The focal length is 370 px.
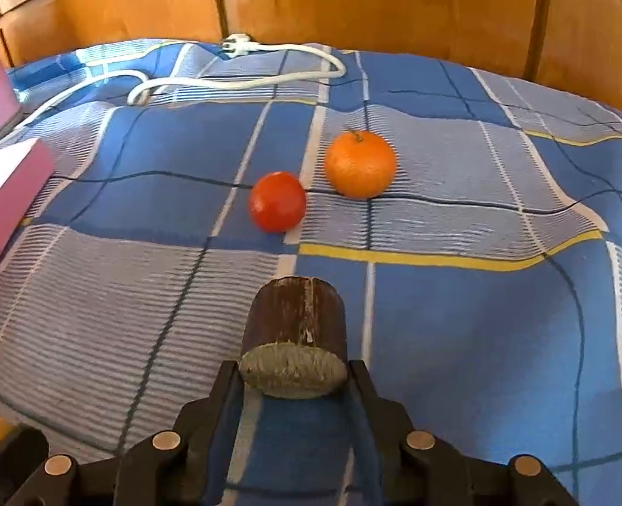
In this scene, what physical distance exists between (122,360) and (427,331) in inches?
4.86

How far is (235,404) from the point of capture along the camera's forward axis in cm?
10.0

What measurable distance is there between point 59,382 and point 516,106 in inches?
15.92

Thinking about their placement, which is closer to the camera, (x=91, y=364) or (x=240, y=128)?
(x=91, y=364)

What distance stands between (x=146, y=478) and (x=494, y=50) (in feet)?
1.657

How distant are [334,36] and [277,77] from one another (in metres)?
0.146

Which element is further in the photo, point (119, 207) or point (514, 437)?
point (119, 207)

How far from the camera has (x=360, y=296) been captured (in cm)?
15.4

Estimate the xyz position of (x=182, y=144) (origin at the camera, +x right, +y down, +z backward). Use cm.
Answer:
(-8.9, -7.7, -24.0)

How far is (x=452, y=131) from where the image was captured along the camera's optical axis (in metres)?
0.255

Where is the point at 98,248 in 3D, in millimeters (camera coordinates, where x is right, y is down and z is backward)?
(-114, -4, -175)

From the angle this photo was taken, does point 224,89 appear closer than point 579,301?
No

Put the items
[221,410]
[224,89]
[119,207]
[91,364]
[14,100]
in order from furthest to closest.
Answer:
[14,100] > [224,89] > [119,207] > [91,364] > [221,410]

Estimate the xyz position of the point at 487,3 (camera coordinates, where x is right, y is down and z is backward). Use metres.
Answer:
(0.213, -0.298, -0.326)

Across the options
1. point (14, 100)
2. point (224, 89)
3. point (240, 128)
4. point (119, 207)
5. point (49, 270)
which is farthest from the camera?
point (14, 100)

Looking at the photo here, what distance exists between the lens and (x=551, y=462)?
9.3 cm

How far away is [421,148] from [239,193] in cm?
12.6

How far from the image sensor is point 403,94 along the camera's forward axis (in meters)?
0.294

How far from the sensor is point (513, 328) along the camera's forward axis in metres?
0.138

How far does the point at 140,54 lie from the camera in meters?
0.386

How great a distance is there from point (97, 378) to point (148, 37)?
450 millimetres

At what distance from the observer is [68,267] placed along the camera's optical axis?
0.540 feet

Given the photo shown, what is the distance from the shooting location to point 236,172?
0.220m
